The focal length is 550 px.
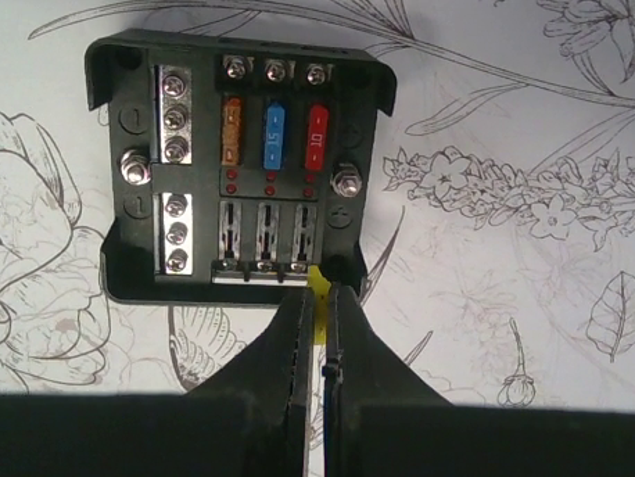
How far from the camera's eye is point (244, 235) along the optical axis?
7.31 inches

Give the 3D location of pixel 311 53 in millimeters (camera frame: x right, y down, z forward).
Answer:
(-2, -55, 161)

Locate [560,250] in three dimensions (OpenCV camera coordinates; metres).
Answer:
(0.104, 0.005, 0.230)

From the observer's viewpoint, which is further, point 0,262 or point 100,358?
point 100,358

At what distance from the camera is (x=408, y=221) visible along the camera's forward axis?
0.217 m

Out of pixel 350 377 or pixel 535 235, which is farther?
pixel 535 235

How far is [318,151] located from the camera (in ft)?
0.546

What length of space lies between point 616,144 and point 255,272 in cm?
14.9

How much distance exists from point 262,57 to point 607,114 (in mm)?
135

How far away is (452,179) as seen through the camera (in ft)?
0.691

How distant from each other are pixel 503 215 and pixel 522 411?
0.197 meters

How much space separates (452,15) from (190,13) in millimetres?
88

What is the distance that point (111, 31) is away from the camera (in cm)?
17.6

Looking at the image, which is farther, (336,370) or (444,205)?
(444,205)

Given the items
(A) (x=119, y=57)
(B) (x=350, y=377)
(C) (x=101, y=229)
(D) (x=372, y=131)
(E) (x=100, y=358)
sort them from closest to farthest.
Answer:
(B) (x=350, y=377), (A) (x=119, y=57), (D) (x=372, y=131), (C) (x=101, y=229), (E) (x=100, y=358)

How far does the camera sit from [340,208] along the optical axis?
0.191 meters

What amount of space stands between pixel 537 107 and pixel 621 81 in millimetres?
33

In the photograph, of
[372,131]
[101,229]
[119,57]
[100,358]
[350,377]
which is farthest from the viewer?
[100,358]

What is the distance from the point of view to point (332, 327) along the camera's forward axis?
11.0 centimetres

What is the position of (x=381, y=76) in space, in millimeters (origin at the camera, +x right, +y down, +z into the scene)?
(20, -50, 168)

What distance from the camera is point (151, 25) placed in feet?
0.580

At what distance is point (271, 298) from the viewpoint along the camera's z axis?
0.643 ft

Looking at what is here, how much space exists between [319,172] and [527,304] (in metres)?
0.124
